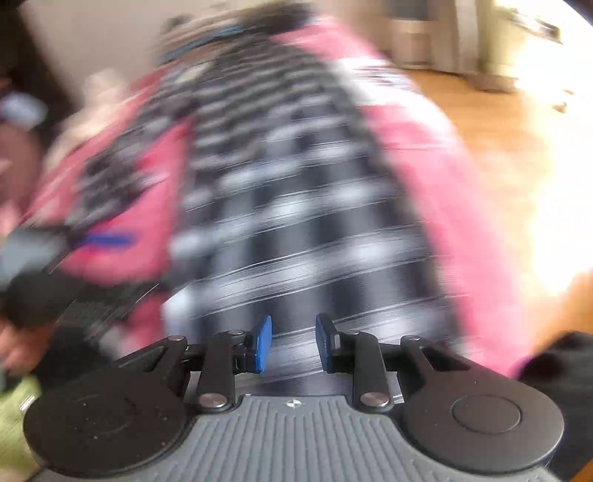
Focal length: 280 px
Looking at this photo, what's the depth of the surface at (509,284) (mm)?
167 mm

Which of the surface at (104,82) and the surface at (409,272) is at the front, depth-wise?
the surface at (409,272)

How far off is the surface at (316,52) from whoever took this picture (mm)?
421 mm

The surface at (319,68) is less than 200 mm from camera, true? Return a boolean.
false

what is distance of the surface at (484,228) to the camera
Report lengths in mm.
189 mm

The surface at (301,294) — depth (mm)?
186 mm

